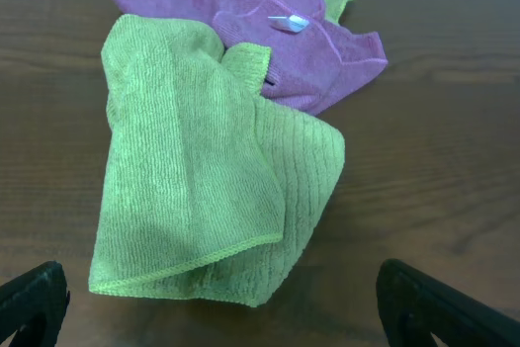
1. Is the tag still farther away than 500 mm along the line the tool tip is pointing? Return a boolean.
False
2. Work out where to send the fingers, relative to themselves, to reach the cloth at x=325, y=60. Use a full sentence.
For the tool tip to get to the cloth at x=325, y=60, move it 97 mm to the right, 39 mm up and 232 mm forward.
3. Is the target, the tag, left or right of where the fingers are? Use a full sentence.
In this image, the tag sits on the gripper's right.
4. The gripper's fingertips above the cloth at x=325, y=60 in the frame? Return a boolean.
False.
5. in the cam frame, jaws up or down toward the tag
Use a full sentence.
In the camera picture, the jaws need to travel toward the tag by going up.
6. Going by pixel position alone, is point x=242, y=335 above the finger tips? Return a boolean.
False.
